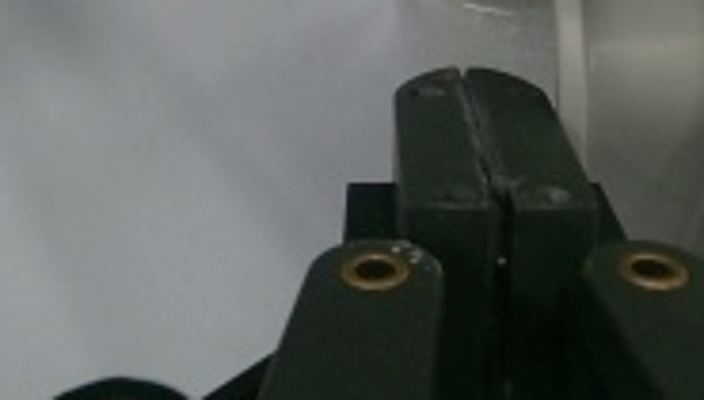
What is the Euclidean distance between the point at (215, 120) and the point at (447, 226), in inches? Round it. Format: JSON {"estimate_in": 5}
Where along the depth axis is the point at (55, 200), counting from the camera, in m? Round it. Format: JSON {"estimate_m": 0.20}
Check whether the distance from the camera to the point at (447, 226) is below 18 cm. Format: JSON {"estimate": true}
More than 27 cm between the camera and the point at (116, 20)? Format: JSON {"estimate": false}
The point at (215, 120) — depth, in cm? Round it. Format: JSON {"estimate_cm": 20}
